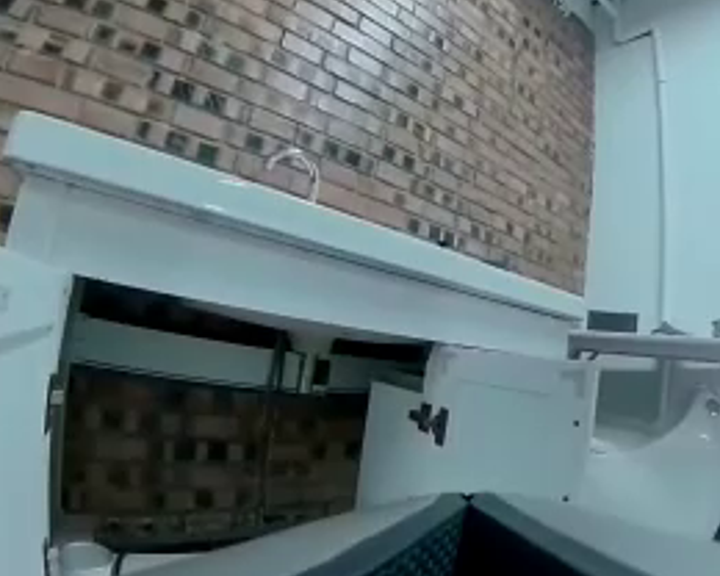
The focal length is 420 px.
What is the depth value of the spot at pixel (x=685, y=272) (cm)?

129.2 cm

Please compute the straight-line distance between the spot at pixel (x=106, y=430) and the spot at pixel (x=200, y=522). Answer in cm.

30.0 cm

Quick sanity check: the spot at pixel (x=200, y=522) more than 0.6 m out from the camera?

Yes

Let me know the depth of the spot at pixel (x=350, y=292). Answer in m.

0.598 m

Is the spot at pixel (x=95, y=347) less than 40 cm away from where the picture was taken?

No

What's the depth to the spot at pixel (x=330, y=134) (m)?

1.088 m

